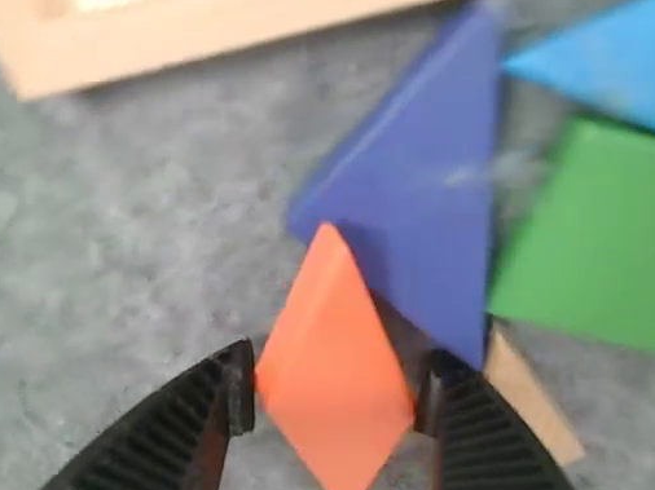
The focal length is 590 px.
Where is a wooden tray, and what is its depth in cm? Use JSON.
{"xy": [222, 14], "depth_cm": 8.4}
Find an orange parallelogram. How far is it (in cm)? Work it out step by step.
Location: (332, 370)
Endpoints: (261, 401), (391, 345)
Apparent size = √((391 − 261)² + (401 − 345)²) = 142 px
True size ≈ 2.6 cm
Depth = focal length × true size / apparent size = 590 × 2.6 / 142 = 10.8 cm
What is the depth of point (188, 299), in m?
0.118
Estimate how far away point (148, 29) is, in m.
0.086
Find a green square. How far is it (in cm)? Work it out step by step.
Location: (605, 242)
Endpoints: (587, 333), (637, 131)
Apparent size = √((637 − 587)² + (333 − 131)²) = 208 px
True size ≈ 3.5 cm
Depth = focal length × true size / apparent size = 590 × 3.5 / 208 = 9.9 cm
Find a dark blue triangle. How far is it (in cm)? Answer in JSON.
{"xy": [422, 204], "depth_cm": 9.7}
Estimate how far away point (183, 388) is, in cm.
10.3
